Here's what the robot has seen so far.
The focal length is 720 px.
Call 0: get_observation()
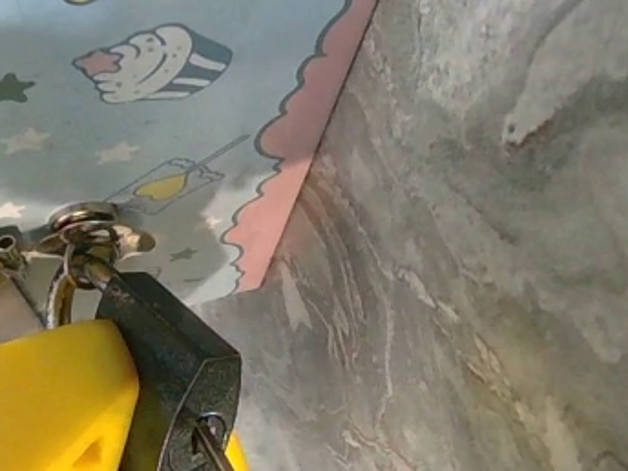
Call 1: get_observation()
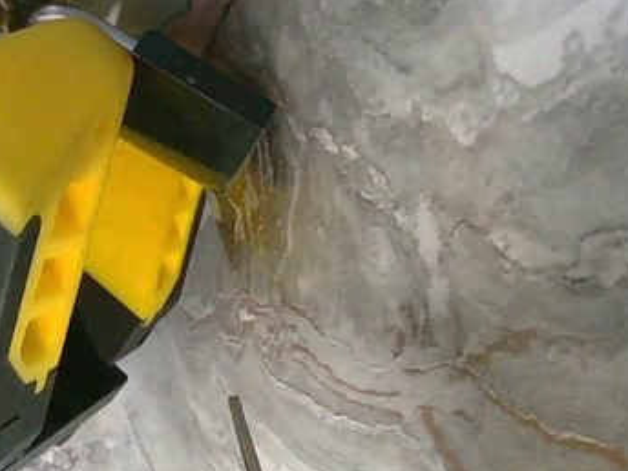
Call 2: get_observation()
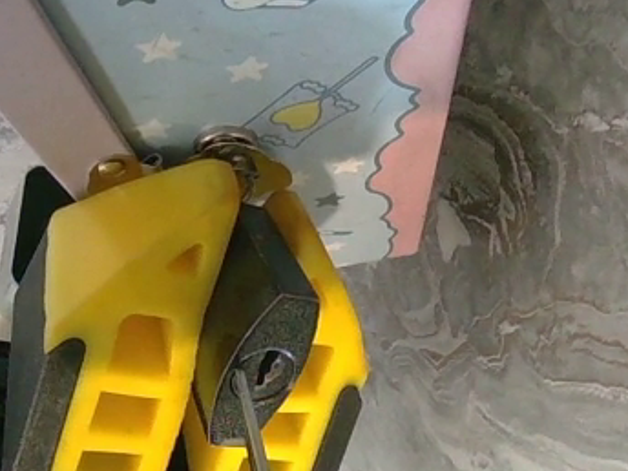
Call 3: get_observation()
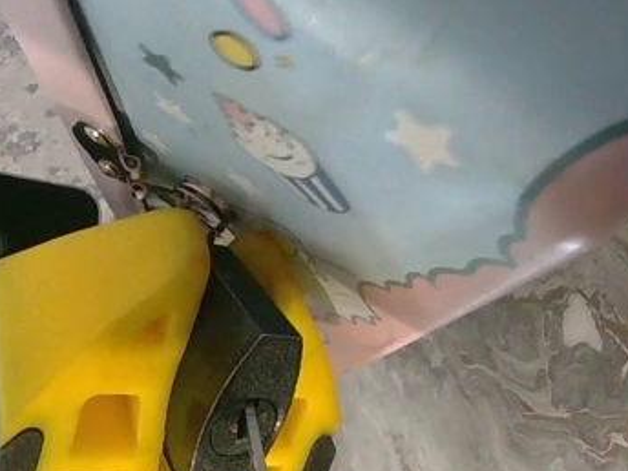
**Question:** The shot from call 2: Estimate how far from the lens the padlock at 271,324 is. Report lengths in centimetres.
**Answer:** 11.1

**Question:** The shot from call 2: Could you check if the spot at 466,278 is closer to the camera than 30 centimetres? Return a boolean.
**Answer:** True

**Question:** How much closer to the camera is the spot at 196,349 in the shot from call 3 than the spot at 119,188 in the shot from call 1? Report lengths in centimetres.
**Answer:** 5.9

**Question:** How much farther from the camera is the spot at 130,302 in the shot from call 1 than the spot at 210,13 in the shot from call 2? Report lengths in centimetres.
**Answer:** 7.1

